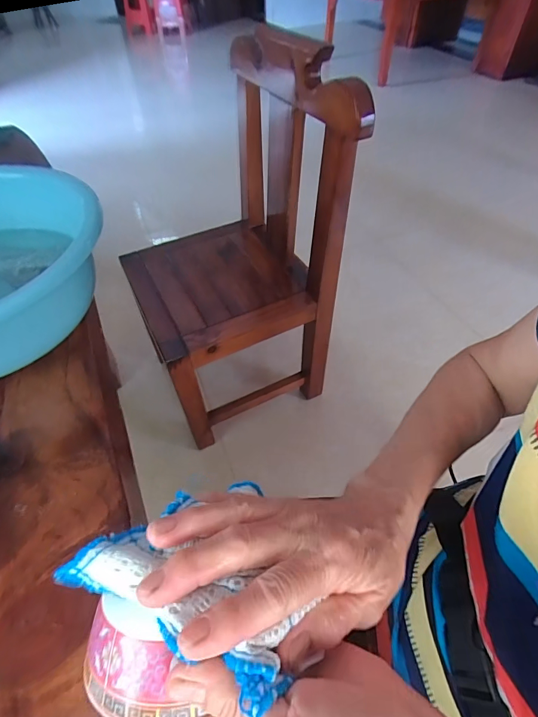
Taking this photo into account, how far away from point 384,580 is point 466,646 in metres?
0.14

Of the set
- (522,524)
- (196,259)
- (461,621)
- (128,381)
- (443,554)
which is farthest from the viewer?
(128,381)

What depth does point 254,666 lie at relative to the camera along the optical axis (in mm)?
151

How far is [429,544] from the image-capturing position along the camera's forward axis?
33.3 centimetres

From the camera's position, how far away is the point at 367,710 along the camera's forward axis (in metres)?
0.15

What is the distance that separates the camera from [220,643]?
5.91 inches

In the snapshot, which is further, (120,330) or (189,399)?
(120,330)

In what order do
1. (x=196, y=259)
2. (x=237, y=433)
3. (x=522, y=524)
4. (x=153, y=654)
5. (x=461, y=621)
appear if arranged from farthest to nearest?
1. (x=237, y=433)
2. (x=196, y=259)
3. (x=461, y=621)
4. (x=522, y=524)
5. (x=153, y=654)

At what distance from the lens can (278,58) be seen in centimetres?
74.6

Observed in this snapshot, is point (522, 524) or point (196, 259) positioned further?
point (196, 259)

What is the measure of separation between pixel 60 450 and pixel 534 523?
0.37 metres

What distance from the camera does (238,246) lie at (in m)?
1.02

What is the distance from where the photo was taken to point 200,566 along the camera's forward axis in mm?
166

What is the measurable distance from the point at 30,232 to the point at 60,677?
0.50m

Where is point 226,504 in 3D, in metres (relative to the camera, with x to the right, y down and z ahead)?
(-0.022, 0.077, 0.198)

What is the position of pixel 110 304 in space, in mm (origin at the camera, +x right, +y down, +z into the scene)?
(-559, -191, 1324)

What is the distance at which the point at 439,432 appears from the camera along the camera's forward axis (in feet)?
0.97

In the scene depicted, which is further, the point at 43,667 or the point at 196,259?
the point at 196,259

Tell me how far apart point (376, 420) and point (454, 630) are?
37.54 inches

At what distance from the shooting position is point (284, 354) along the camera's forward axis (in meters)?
1.29

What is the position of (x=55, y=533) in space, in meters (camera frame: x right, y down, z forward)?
(-0.168, 0.138, 0.294)

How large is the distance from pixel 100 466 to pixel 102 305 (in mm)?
1103

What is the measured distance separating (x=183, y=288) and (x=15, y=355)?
57.9cm
